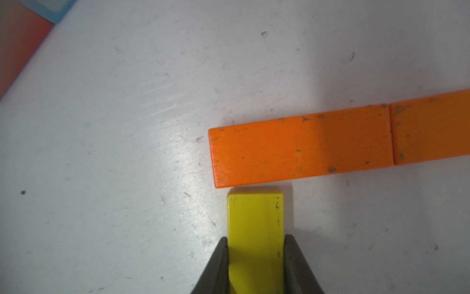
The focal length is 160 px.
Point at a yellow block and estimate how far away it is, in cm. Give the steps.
Location: (255, 207)
Edge pixels: (228, 241), (283, 240)
Apparent size = sqrt((283 - 228)**2 + (241 - 240)**2) = 55 px
Actual size ~ 2.7 cm
Distance = focal length * actual size / apparent size = 160 * 2.7 / 55 = 7.9 cm
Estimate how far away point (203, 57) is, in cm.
9.3
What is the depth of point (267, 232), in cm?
8.0
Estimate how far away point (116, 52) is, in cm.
9.5
